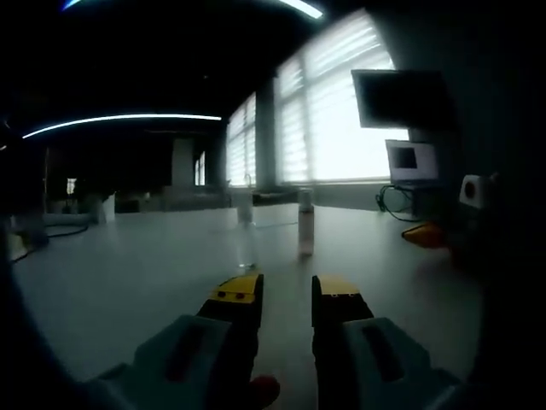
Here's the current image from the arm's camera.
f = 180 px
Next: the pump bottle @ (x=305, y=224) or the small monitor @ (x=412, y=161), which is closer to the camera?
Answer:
The pump bottle
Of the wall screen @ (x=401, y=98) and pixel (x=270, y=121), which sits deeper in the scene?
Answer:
Pixel (x=270, y=121)
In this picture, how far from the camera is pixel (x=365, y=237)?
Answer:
16.1 inches
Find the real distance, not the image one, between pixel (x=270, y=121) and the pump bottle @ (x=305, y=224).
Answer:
97.8 inches
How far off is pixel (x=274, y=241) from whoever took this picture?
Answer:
16.4 inches
